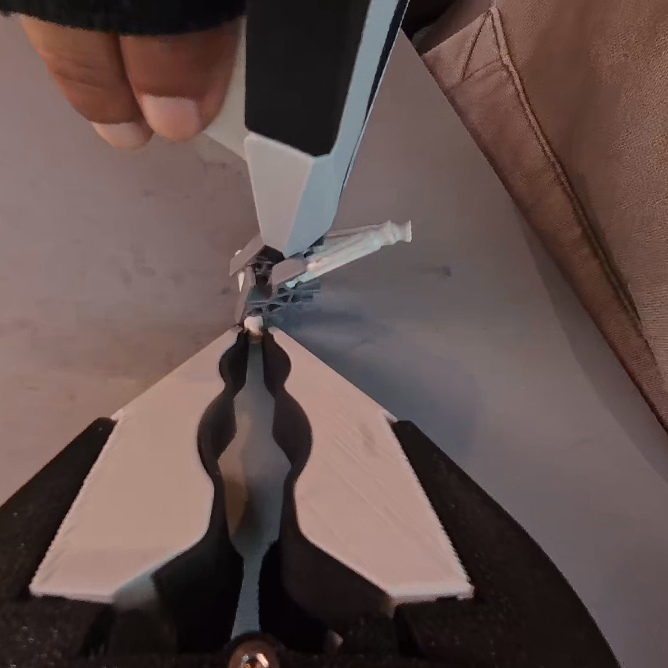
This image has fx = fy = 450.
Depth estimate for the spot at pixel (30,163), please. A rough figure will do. About 0.15m
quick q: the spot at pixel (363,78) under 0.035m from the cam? Nope
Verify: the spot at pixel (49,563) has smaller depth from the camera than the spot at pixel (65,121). Yep
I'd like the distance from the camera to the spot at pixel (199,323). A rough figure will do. About 0.15m
